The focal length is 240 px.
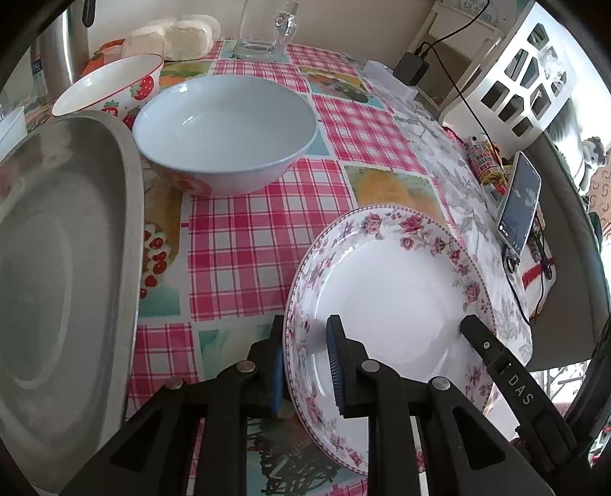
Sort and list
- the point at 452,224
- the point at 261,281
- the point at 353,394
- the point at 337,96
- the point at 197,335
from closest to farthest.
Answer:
the point at 353,394 < the point at 197,335 < the point at 261,281 < the point at 452,224 < the point at 337,96

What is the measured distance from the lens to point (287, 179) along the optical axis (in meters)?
0.17

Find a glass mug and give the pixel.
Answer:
[268, 31]

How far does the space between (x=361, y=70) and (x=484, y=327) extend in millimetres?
486

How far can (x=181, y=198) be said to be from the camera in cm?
14.3

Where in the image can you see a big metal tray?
(57, 267)

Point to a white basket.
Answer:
(515,77)

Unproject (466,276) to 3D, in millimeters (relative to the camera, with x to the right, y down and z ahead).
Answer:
(140, 12, 167)

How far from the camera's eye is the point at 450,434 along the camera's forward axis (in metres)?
0.04

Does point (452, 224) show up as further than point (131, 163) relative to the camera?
Yes

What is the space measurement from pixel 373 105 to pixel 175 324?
0.35 m

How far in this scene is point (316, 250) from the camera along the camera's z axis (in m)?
0.13

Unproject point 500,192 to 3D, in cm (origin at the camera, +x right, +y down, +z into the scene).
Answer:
(37.1, -13.2, 31.4)

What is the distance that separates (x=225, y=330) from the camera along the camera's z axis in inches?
4.79

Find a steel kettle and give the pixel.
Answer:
[57, 49]

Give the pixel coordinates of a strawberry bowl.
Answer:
[110,88]

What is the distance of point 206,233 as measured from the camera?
14.0 centimetres

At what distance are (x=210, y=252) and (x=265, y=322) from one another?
5.4 centimetres

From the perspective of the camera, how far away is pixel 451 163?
0.934 ft

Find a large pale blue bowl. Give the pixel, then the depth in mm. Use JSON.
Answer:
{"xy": [224, 129], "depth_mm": 141}

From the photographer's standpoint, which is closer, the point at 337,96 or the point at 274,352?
the point at 274,352

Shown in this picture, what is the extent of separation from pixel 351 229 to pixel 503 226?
0.27 m

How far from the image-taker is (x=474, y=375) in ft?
0.45
